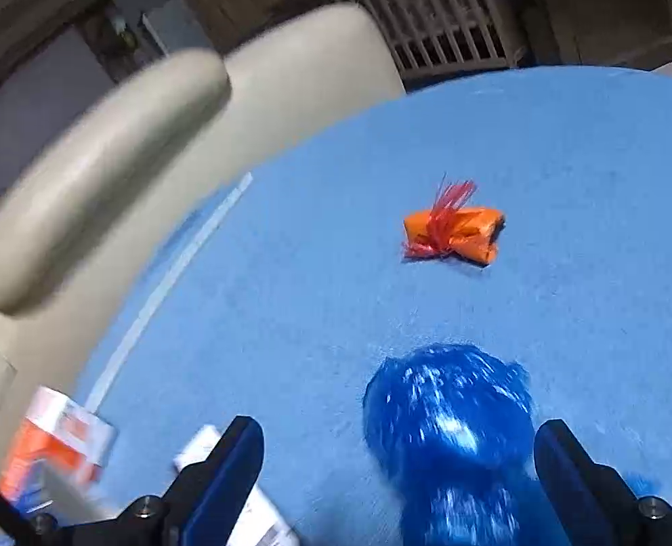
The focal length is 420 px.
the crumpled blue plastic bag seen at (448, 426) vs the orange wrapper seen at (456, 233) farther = the orange wrapper
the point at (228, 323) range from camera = 36.4 centimeters
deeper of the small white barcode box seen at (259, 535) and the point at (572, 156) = the point at (572, 156)
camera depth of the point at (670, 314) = 16.0 centimeters
